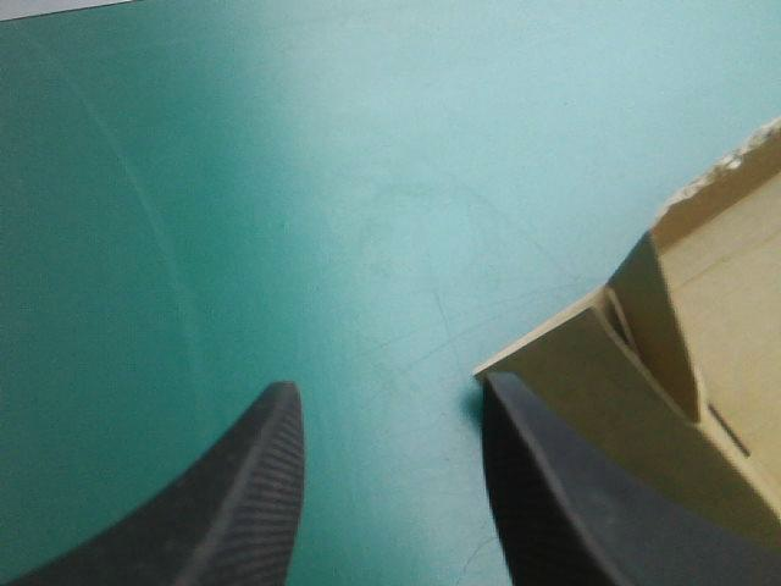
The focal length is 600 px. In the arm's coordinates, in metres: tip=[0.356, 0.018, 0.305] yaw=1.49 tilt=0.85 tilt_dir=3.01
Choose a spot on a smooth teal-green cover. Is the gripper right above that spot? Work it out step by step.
Smooth teal-green cover: at (337, 198)
Where the gripper would land: (368, 522)
Gap right in the picture ≈ -0.019 m
Gap up in the picture ≈ 0.207 m
Picture right, in the arm's axes = (cos(yaw), sin(yaw)) = (cos(1.49), sin(1.49)) = (0.081, 0.997)
Picture up, in the arm's axes = (-sin(yaw), cos(yaw)) = (-0.997, 0.081)
Move = gap right × picture right + gap up × picture up = -0.019 × (0.081, 0.997) + 0.207 × (-0.997, 0.081) = (-0.208, -0.002) m
New position = tip + move = (0.356, 0.018) + (-0.208, -0.002) = (0.148, 0.016) m
Distance to move = √((-0.208)² + (-0.002)²) = 0.208 m
Lined up (within 0.02 m)? 0.208 ≥ 0.02, so no
